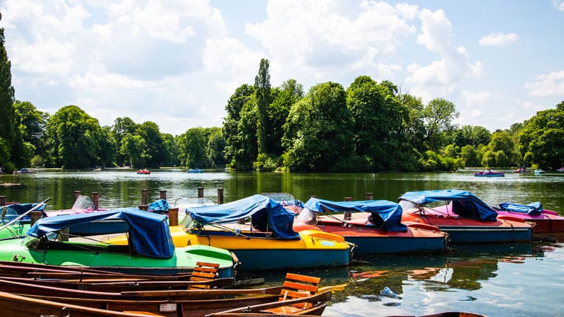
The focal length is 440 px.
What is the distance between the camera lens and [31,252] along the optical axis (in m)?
12.6

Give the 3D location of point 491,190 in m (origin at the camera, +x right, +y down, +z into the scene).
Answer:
(22.30, 3.42, 46.56)

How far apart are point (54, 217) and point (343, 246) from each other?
9.80 meters

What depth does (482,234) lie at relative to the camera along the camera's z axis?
21.3m

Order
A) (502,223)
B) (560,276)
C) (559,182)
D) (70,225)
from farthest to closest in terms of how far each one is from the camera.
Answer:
(559,182), (502,223), (560,276), (70,225)

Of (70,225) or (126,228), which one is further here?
(126,228)

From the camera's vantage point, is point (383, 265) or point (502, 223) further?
point (502, 223)

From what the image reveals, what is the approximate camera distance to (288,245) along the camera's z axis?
52.4 feet

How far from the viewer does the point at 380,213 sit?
62.2 feet

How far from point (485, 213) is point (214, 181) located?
156 feet

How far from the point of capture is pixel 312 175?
75688 mm

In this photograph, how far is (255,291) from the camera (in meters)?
10.1

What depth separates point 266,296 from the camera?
9.46 meters

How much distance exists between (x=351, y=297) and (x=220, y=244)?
5108 millimetres

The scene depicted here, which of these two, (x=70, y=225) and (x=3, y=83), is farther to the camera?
(x=3, y=83)

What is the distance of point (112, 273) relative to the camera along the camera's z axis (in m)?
11.5

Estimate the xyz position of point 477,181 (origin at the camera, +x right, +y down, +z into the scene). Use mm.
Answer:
(28450, 3309, 63875)

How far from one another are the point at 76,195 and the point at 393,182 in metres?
40.5

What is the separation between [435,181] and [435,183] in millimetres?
5033

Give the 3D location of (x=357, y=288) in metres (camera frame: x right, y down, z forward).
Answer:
(2.39, 4.13, 13.96)

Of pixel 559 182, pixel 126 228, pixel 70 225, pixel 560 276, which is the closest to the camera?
pixel 70 225

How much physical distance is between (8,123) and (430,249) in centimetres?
7096

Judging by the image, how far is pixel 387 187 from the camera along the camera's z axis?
1908 inches
